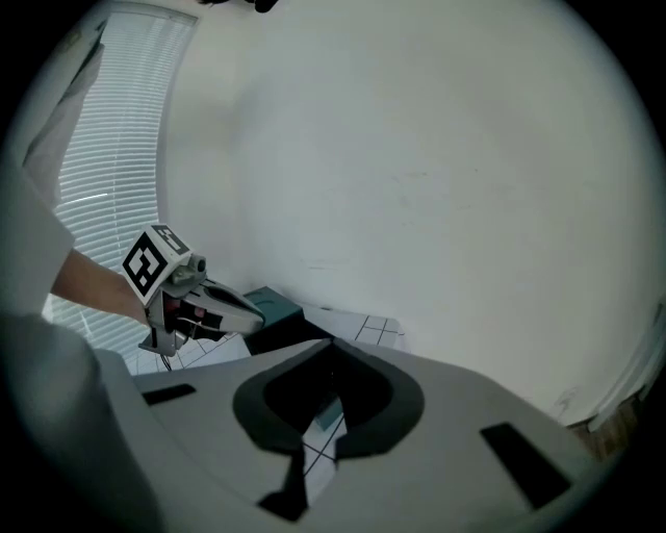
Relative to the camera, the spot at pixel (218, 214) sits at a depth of 498 mm.
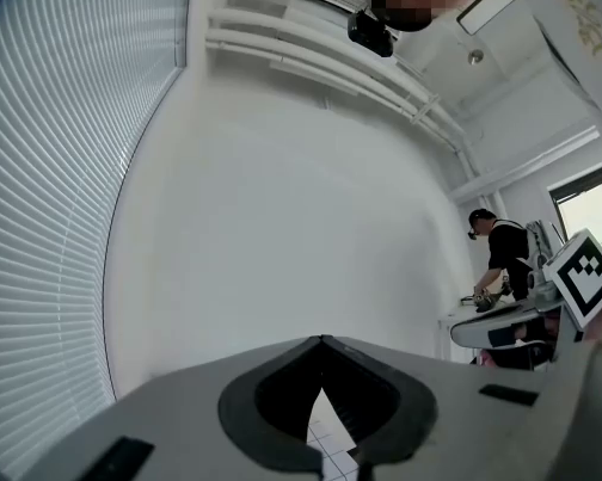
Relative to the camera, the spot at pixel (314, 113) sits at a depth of 1298 mm.
